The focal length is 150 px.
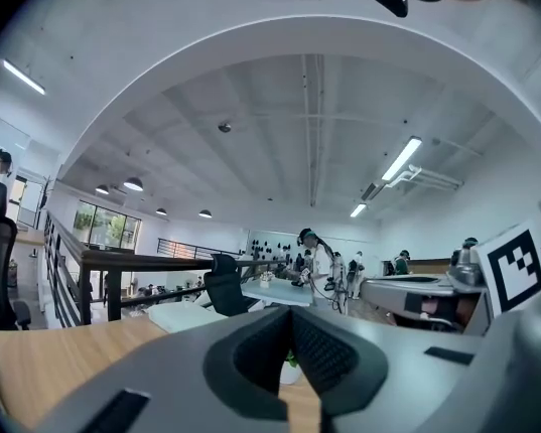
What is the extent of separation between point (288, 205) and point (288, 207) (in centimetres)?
8.2

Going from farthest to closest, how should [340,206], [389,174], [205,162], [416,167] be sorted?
[340,206] → [205,162] → [389,174] → [416,167]

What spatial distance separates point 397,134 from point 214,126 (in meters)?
3.667

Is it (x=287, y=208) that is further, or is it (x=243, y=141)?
(x=287, y=208)

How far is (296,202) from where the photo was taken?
5.865m

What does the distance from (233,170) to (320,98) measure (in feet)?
11.485

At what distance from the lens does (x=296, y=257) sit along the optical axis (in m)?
5.419

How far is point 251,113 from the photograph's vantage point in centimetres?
259.9

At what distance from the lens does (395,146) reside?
2.183 meters

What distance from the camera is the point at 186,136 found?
347.1cm

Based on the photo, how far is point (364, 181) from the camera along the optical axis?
11.738ft

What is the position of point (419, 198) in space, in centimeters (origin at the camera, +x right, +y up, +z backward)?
(390.1, 56.4, -293.4)

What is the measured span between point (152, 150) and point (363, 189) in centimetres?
638.0

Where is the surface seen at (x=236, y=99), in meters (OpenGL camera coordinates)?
(-0.648, 2.121, -2.393)

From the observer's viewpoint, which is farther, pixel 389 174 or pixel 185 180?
pixel 185 180

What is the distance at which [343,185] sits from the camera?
13.466 feet

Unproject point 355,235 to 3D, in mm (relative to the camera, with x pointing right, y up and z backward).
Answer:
(3084, -650, -4987)

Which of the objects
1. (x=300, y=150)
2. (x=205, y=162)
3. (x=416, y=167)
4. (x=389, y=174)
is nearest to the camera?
(x=416, y=167)

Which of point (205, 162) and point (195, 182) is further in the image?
point (195, 182)

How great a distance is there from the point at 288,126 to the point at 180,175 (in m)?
4.392

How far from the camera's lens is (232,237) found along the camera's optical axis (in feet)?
19.220

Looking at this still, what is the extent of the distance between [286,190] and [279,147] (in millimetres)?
2141

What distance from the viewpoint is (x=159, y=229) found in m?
6.403
